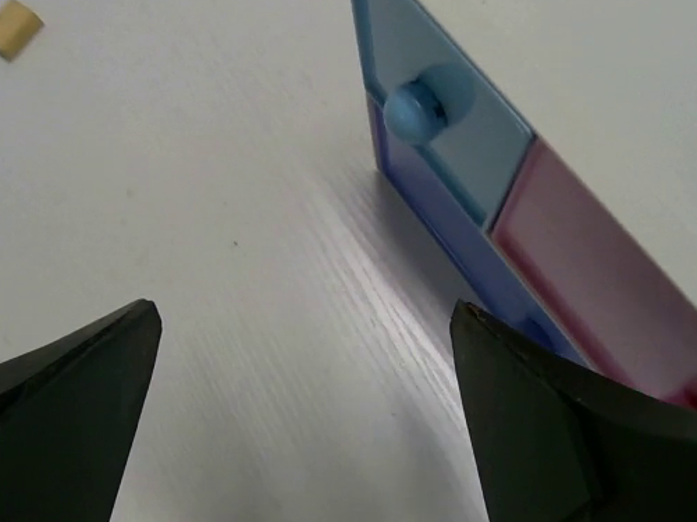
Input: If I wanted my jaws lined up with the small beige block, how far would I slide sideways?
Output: left by 19.1 cm
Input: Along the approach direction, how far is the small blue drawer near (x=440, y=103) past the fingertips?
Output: around 4.8 cm
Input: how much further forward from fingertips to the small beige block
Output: around 23.9 cm
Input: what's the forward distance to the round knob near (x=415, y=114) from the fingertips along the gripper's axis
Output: around 4.7 cm
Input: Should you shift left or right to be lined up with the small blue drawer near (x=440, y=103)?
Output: right
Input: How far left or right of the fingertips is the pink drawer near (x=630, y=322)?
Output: right by 7.9 cm
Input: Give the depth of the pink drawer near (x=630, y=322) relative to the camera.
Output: around 12.9 cm
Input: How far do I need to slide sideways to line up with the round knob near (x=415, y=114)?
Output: right by 3.1 cm
